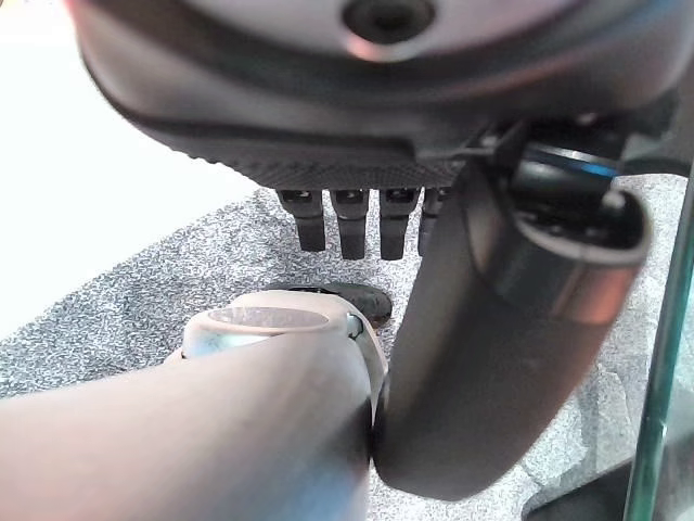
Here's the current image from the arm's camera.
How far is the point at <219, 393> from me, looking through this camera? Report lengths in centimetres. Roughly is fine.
7 centimetres
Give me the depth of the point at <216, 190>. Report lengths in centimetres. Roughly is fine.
45 centimetres
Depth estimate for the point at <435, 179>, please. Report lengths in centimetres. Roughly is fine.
8 centimetres
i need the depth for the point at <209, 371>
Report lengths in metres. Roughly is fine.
0.08 metres
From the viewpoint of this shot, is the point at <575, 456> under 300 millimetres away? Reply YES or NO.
NO
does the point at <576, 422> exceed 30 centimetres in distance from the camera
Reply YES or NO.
YES
